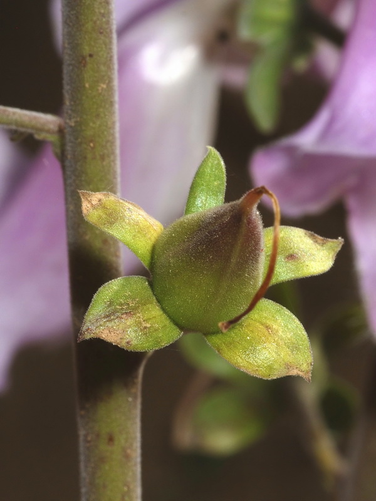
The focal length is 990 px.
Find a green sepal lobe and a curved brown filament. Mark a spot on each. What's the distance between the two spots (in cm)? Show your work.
Green sepal lobe: pixel (267, 344), depth ≈ 7.8 cm
Curved brown filament: pixel (271, 262), depth ≈ 7.4 cm
Gap in the image plane ≈ 0.6 cm
Depth gap = 7.8 - 7.4 = 0.4 cm
Distance = sqrt(gap in the image plane^2 + depth gap^2) = sqrt(0.6^2 + 0.4^2) = 0.7 cm
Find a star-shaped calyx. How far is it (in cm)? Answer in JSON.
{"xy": [207, 277], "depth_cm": 7.6}
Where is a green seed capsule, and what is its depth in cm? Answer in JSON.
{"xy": [210, 264], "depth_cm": 7.5}
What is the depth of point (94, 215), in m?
0.077
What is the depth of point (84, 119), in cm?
8.4
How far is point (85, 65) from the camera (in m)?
0.083
